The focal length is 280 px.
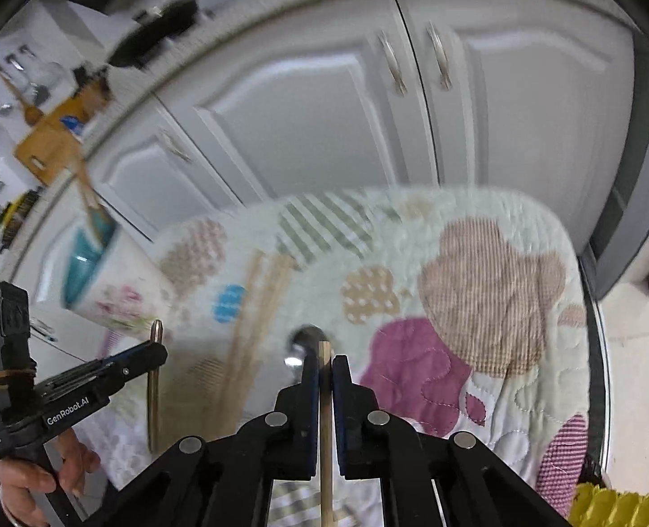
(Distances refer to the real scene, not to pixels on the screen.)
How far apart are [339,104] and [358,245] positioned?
11.48 inches

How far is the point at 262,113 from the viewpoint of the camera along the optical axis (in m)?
0.42

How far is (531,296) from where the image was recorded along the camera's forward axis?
0.15 metres

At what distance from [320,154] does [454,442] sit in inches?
19.72

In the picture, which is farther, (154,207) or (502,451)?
(154,207)

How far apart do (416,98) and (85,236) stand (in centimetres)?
46.4

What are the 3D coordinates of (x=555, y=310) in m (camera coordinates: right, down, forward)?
(0.161, 0.026, 0.140)

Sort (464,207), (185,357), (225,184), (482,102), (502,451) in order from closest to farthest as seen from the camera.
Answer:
(502,451)
(464,207)
(185,357)
(482,102)
(225,184)

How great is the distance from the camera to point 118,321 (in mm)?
234

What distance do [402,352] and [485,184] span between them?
45.2 cm

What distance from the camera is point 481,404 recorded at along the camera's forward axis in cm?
13.2

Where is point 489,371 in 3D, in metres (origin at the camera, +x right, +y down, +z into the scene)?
(0.104, 0.065, 0.141)

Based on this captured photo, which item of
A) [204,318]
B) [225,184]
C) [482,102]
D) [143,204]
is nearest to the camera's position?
[204,318]

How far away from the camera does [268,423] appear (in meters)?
0.07

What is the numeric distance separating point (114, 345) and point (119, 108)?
0.45m

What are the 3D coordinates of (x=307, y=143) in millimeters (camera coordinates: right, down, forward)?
(-30, -220, 472)

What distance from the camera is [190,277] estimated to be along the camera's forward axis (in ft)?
1.01

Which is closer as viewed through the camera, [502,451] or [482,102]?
[502,451]

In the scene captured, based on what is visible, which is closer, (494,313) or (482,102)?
(494,313)

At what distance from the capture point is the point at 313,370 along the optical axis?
0.343 feet

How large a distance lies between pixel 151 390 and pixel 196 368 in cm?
6.2

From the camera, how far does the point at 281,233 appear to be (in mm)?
285

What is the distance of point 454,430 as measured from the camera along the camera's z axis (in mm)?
129
